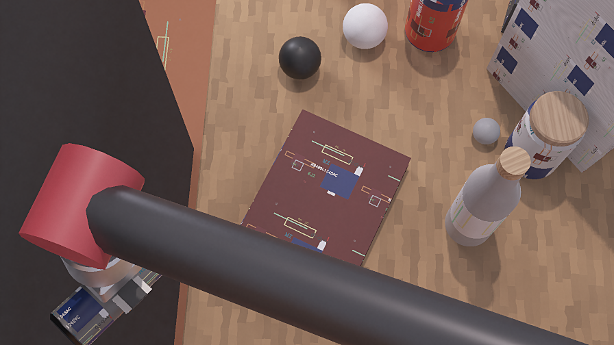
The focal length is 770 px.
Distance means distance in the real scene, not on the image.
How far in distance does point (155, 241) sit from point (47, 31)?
46.6cm

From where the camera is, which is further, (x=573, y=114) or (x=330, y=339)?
(x=573, y=114)

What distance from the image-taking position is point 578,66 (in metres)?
0.871

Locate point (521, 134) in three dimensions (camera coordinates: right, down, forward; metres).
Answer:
(0.257, -0.046, 0.928)

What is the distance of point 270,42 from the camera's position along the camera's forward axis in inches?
41.96

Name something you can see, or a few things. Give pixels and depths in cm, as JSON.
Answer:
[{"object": "book", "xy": [327, 189], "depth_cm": 96.8}, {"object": "ball", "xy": [486, 131], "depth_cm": 98.7}]

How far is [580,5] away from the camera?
0.804 metres

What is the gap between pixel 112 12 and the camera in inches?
46.35

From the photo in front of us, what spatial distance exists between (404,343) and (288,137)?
0.547m

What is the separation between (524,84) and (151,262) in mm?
617

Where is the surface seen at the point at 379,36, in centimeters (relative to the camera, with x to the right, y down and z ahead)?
(9.5, -18.0, 102.2)

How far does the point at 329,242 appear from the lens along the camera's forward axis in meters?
0.945

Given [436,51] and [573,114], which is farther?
[436,51]

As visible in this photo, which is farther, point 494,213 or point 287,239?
point 287,239

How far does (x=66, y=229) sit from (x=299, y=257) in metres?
0.175

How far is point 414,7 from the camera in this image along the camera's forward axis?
0.988m

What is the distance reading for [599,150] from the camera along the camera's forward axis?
93.6 cm

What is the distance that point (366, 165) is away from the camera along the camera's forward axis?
0.978m
